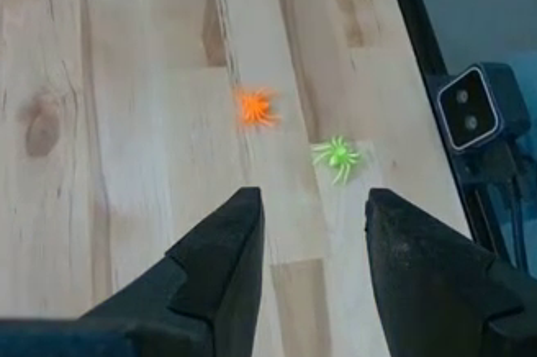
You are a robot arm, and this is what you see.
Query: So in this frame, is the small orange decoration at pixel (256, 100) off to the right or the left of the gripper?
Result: left
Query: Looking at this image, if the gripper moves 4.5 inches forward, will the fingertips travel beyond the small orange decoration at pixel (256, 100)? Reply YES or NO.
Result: NO
